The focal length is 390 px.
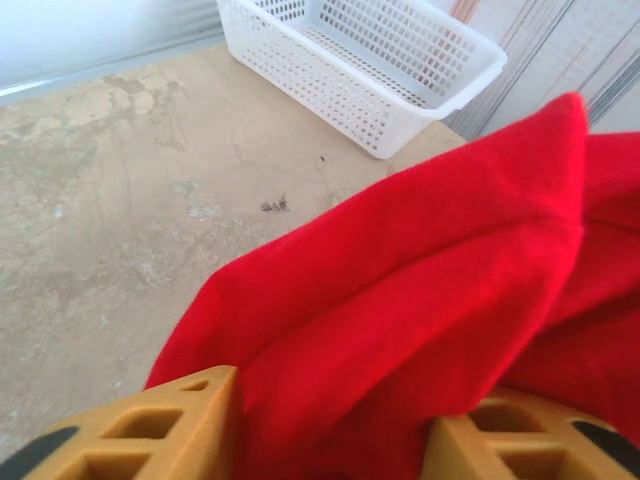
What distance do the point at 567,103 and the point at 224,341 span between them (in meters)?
0.094

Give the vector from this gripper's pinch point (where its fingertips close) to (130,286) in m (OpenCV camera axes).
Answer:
(-0.154, 0.006, 0.227)

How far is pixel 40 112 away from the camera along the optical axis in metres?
0.406

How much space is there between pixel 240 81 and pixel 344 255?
492mm

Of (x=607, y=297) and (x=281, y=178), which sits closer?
(x=607, y=297)

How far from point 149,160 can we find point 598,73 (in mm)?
551

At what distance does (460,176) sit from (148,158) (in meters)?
0.393

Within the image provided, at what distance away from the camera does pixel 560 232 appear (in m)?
0.062

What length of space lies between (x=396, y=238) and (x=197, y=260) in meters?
0.296

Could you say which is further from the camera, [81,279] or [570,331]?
[81,279]

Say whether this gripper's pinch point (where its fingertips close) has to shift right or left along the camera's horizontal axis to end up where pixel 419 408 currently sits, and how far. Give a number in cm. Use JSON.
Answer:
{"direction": "right", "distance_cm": 1.8}

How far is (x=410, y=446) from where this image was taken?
0.076 metres

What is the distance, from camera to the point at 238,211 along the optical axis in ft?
1.290

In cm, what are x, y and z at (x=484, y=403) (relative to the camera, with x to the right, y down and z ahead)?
(3.1, 3.1, 7.1)

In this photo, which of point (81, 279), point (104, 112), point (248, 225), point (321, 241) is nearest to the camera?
point (321, 241)

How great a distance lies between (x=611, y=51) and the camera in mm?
468

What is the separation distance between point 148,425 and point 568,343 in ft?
0.260

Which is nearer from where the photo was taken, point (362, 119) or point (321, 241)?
point (321, 241)

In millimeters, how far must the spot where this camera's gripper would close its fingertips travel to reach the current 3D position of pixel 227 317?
29

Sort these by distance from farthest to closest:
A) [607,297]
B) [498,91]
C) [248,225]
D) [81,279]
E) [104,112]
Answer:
[498,91]
[104,112]
[248,225]
[81,279]
[607,297]

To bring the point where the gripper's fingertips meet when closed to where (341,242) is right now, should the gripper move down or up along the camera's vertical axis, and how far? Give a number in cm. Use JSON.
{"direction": "up", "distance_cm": 3.3}

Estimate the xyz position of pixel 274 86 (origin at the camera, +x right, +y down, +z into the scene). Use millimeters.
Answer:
(-57, -206, 530)

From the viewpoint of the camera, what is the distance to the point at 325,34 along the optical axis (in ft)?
2.103

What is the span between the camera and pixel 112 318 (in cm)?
30.3

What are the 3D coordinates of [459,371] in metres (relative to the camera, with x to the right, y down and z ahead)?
(0.026, 0.024, 0.069)

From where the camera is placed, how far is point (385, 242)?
0.083 m

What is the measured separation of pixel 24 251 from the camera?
31.6 centimetres
